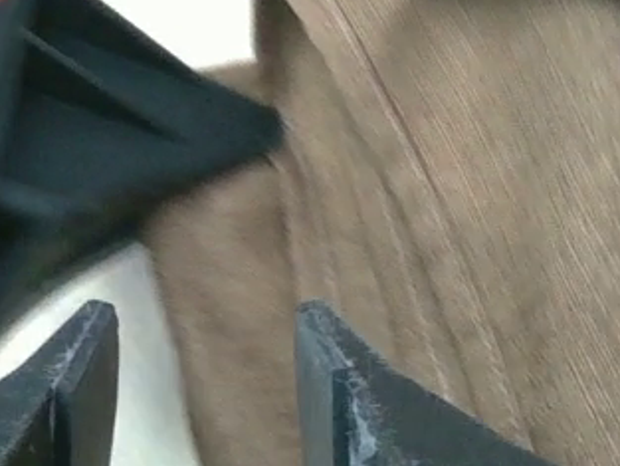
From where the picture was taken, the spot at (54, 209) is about 16.2 centimetres away.
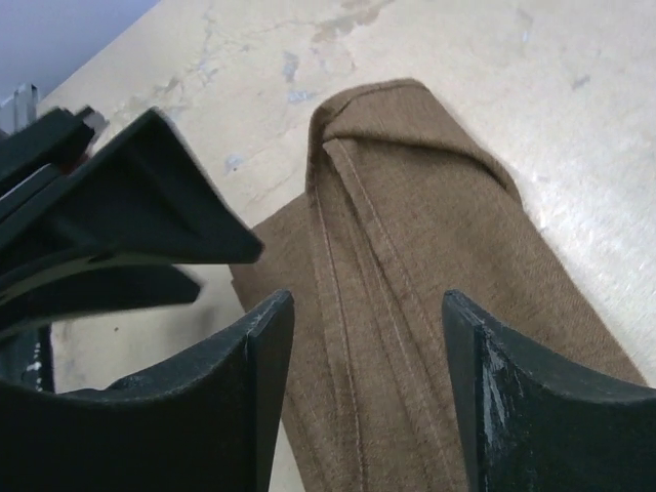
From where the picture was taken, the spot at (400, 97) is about 25.5 centimetres away.
